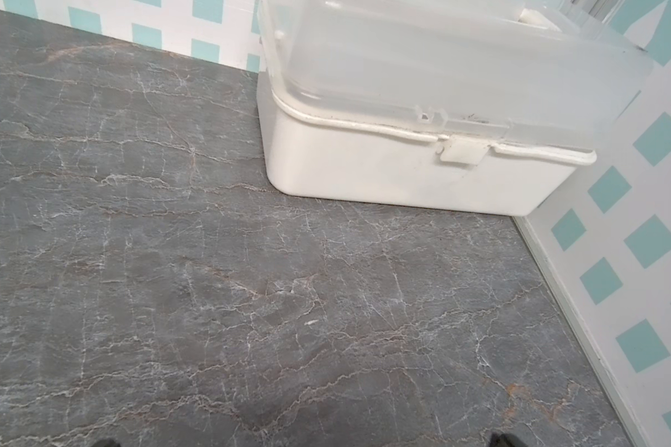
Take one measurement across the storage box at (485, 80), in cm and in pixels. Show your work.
Actual span ≈ 25.4 cm
Opposite edges: (264, 60), (634, 94)
Span in the image = sqrt((634 - 264)^2 + (94 - 60)^2) = 372 px
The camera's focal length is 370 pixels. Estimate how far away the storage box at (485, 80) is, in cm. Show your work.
Depth = focal length * actual span / span in the image = 370 * 25.4 / 372 = 25.3 cm
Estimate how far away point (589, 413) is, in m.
0.233
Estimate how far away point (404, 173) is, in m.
0.281
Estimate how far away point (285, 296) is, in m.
0.227
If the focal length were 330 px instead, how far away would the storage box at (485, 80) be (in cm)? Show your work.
Depth = focal length * actual span / span in the image = 330 * 25.4 / 372 = 22.5 cm
